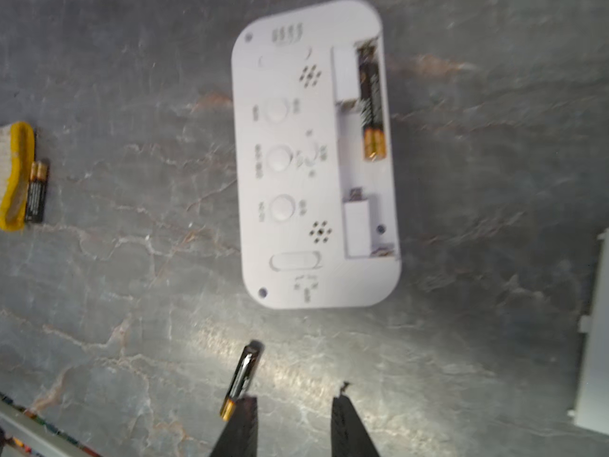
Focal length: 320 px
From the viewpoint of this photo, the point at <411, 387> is 0.181 metres away.
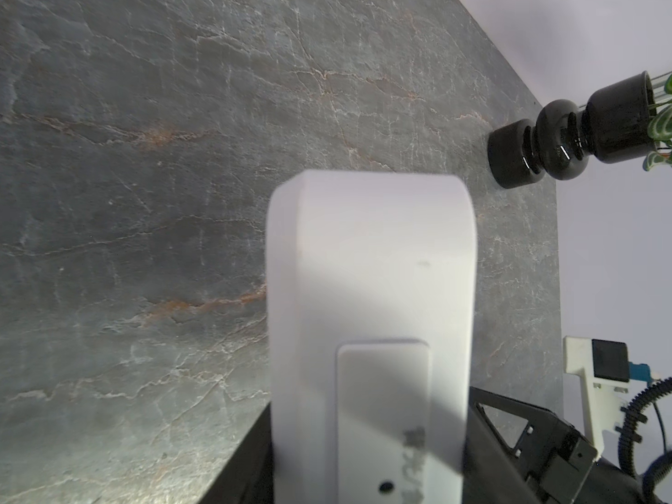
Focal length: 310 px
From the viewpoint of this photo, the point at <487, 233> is 0.430 metres away.
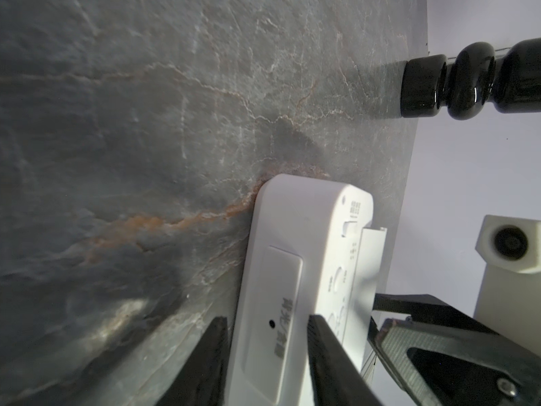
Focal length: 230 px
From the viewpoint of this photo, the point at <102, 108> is 0.066 metres away.
